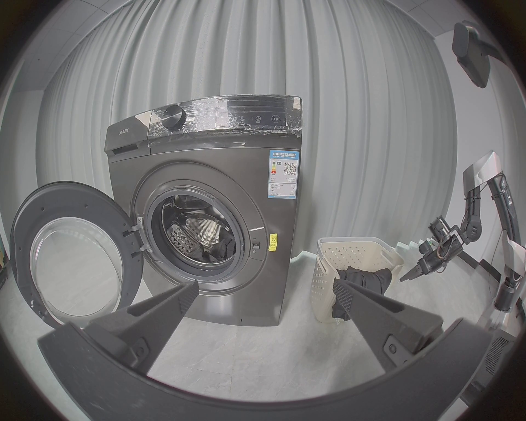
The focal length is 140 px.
> Report the vector from the camera to the blue-and-white label as three numbers in cm, with axes x right, y down, z forward.
(4.7, -10.4, 30.7)
> Roughly where is the round knob relative to the camera, in cm? Use x right, y down, z forward for the axes and give x, y, z.
(-20.2, -21.4, 25.6)
